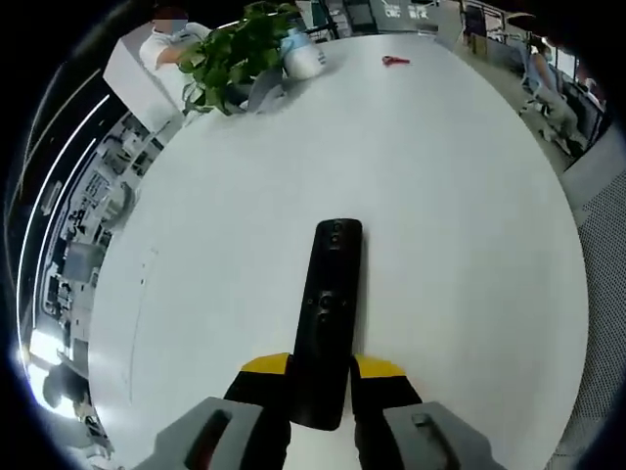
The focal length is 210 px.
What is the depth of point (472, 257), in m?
0.13
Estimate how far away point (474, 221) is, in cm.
14.0
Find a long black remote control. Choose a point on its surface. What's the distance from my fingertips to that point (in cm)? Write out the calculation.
Where the fingertips would meet: at (319, 331), depth ~ 12.4 cm
Long black remote control: at (323, 350), depth ~ 10.9 cm
Ahead = object depth - fingertip depth = 10.9 - 12.4 = -1.5 cm
Right of the fingertips ~ 0.2 cm
Down from the fingertips ~ 0.5 cm
Total distance = sqrt(ahead**2 + right**2 + down**2) = sqrt((-1.5)**2 + 0.2**2 + 0.5**2) = 1.6 cm
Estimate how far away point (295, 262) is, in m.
0.17
